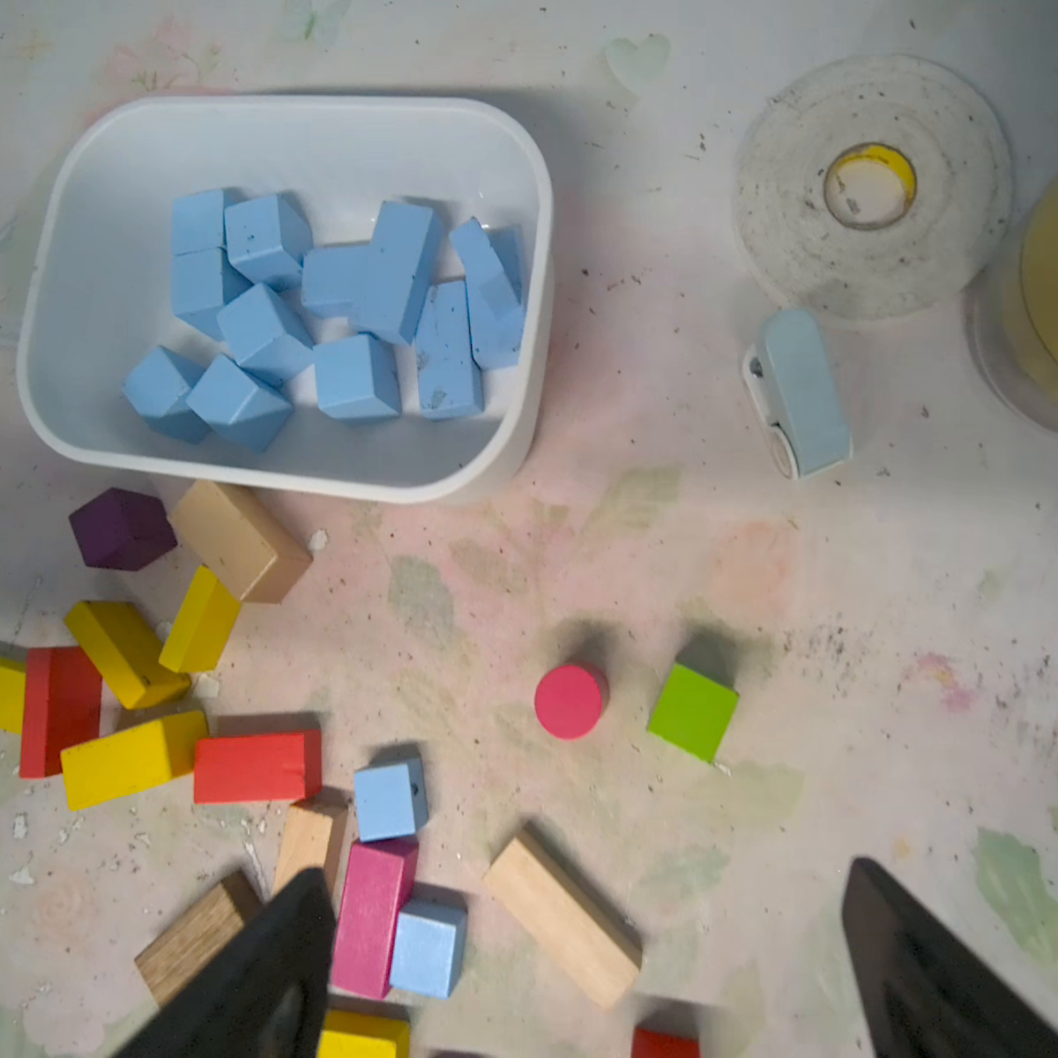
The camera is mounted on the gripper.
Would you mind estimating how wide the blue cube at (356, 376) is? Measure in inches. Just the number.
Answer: 1.5
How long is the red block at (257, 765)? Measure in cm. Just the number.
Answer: 6.3
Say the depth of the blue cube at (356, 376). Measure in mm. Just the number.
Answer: 289
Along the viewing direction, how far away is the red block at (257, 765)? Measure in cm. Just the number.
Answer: 29.1
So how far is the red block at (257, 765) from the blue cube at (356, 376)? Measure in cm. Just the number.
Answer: 18.4
